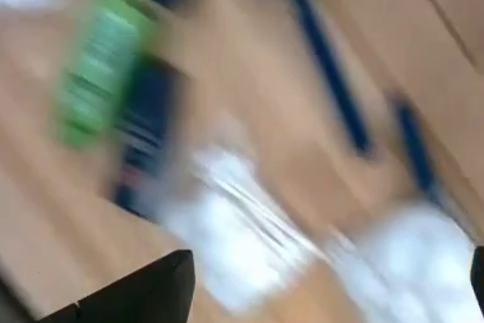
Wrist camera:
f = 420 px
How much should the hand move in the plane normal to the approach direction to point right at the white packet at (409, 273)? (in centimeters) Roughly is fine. 5 centimeters to the right; 7 centimeters down
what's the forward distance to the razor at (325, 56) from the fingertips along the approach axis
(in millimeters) around 135 millimeters
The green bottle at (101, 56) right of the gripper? no
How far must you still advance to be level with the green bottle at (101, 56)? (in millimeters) around 143 millimeters
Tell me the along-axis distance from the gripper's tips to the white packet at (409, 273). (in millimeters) around 113 millimeters
